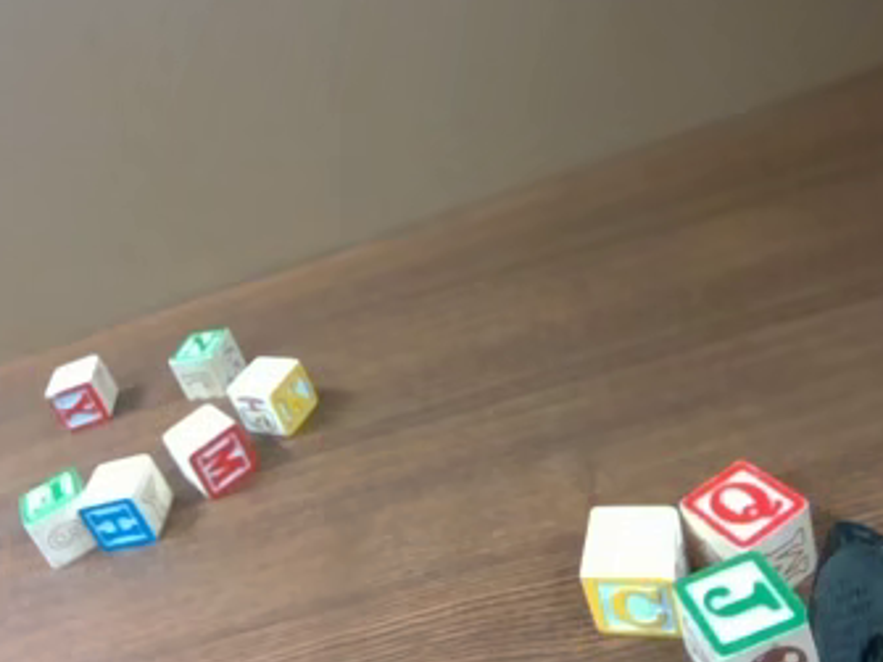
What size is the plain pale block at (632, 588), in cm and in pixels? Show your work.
Actual span ≈ 4.1 cm
Edges: (630, 635), (636, 508)
Apparent span = √((636 − 630)² + (635 − 508)²) = 127 px
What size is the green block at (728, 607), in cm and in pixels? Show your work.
Actual span ≈ 3.0 cm
Edges: (694, 623), (786, 583)
Apparent span = √((786 − 694)² + (623 − 583)²) = 100 px
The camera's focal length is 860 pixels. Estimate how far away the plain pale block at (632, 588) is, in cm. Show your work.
Depth = focal length × actual span ÷ apparent span = 860 × 4.1 ÷ 127 = 27.8 cm
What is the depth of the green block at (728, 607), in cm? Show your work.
Depth = focal length × actual span ÷ apparent span = 860 × 3.0 ÷ 100 = 25.8 cm
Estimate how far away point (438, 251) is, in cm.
58.3
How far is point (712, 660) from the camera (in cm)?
24.6
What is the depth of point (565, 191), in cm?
60.1
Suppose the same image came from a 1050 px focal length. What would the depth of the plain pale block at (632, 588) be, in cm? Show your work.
Depth = focal length × actual span ÷ apparent span = 1050 × 4.1 ÷ 127 = 33.9 cm
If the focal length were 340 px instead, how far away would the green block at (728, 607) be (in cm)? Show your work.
Depth = focal length × actual span ÷ apparent span = 340 × 3.0 ÷ 100 = 10.2 cm
